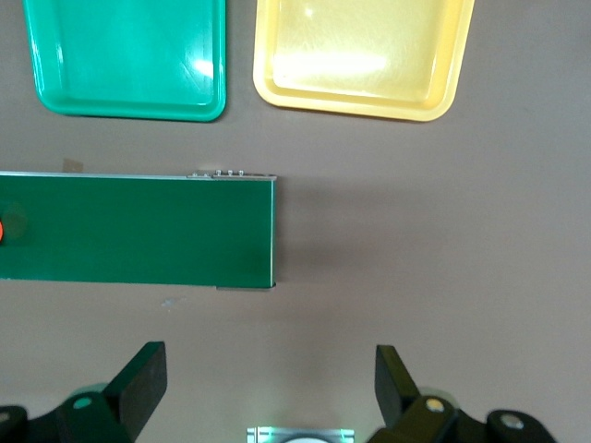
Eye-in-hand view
the spot at (259, 399) distance from lens: 25.0 inches
camera-nearest of the spot at (514, 423) and the spot at (284, 343): the spot at (514, 423)
camera-to-spot at (131, 330) distance: 23.6 inches
direct distance the spot at (259, 399)–the spot at (131, 330): 10.0 inches
depth to the spot at (71, 307): 23.1 inches
the spot at (71, 307) / the spot at (284, 343) distance: 14.2 inches
